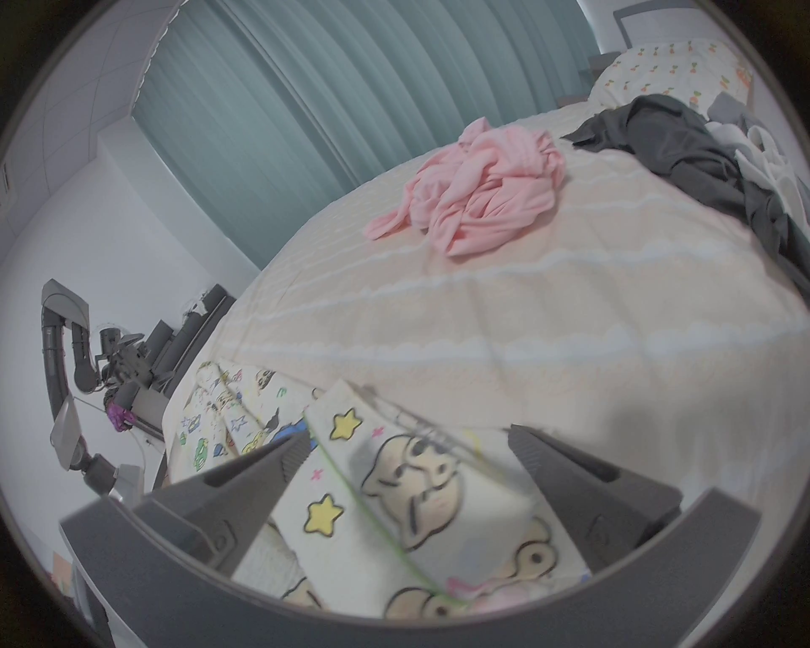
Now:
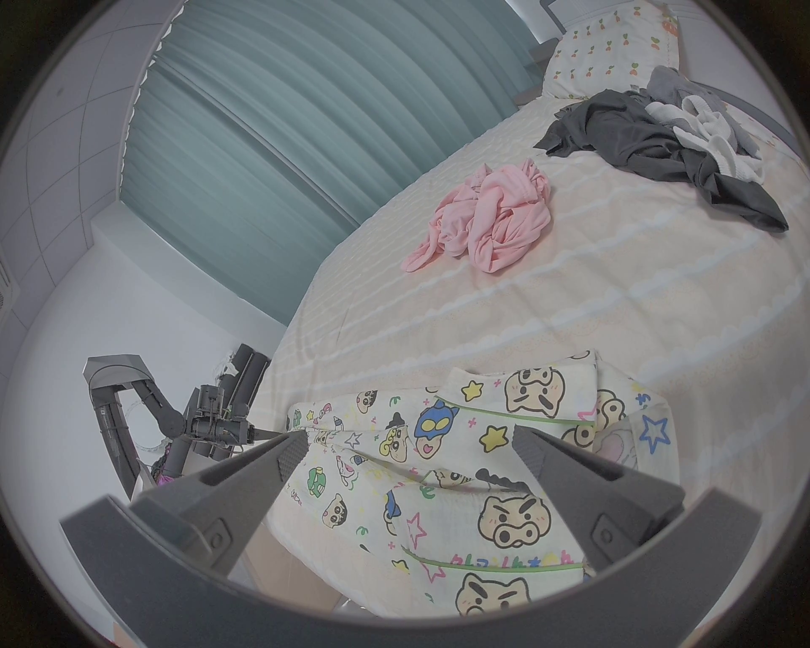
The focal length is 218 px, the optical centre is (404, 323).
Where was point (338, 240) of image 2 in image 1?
[333, 197]
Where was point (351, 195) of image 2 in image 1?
[358, 153]
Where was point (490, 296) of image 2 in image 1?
[436, 288]
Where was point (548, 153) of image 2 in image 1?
[575, 145]
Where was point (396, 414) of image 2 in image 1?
[278, 411]
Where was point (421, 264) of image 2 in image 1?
[384, 232]
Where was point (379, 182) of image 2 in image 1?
[391, 145]
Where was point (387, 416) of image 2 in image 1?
[272, 408]
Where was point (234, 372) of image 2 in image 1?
[202, 312]
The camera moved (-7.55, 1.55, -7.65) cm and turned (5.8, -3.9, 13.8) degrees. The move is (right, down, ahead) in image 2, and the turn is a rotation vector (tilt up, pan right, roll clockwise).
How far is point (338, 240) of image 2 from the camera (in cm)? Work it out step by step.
Match in image 1: (333, 197)
Lens distortion: too large to triangulate
Depth by eye ≈ 160.6 cm
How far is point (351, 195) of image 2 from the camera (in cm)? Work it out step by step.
Match in image 1: (358, 153)
Lens distortion: too large to triangulate
Depth by eye ≈ 135.6 cm
